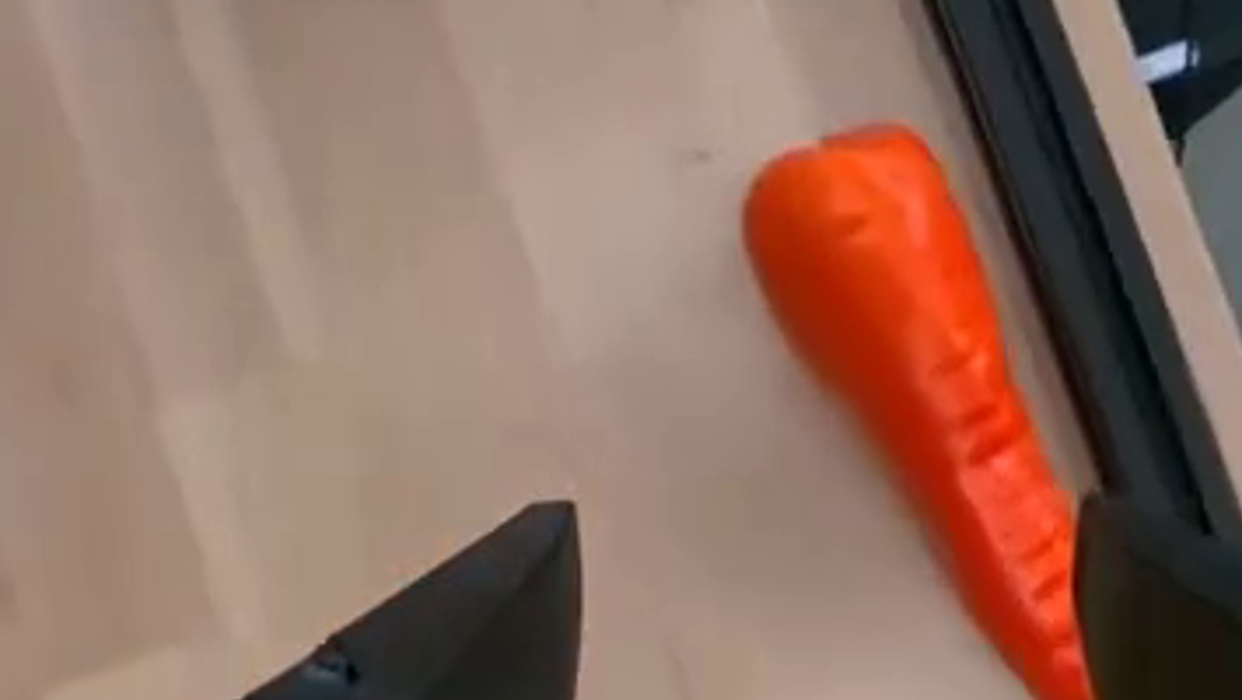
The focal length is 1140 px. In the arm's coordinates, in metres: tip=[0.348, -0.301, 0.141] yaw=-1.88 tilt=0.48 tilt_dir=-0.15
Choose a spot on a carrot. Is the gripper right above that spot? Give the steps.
Carrot: pixel (949, 428)
Spot straight below the gripper: (816, 544)
Error right in the picture ≈ 0.025 m
Error up in the picture ≈ 0.023 m
Picture right, in the arm's axes = (cos(yaw), sin(yaw)) = (cos(-1.88), sin(-1.88)) = (-0.304, -0.953)
Picture up, in the arm's axes = (-sin(yaw), cos(yaw)) = (0.953, -0.304)
Move = error right * picture right + error up * picture up = 0.025 * (-0.304, -0.953) + 0.023 * (0.953, -0.304) = (0.014, -0.031) m
Goal = tip + move = (0.348, -0.301) + (0.014, -0.031) = (0.362, -0.332) m
Distance to move = sqrt(0.014^2 + (-0.031)^2) = 0.034 m
Lined up (within 0.02 m)? 0.034 >= 0.02, so no
